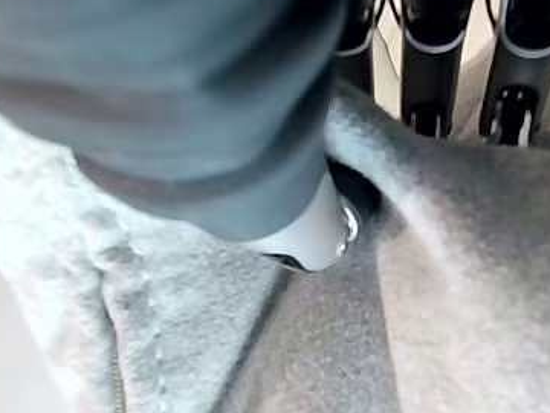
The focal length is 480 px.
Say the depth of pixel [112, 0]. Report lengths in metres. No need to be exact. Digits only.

0.05

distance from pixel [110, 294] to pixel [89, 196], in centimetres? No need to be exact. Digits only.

2

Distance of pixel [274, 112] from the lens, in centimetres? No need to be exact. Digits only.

7

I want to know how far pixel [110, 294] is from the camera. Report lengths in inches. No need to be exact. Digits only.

4

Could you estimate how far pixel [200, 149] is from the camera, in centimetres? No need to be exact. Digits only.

6

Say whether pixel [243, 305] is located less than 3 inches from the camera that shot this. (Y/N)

N.

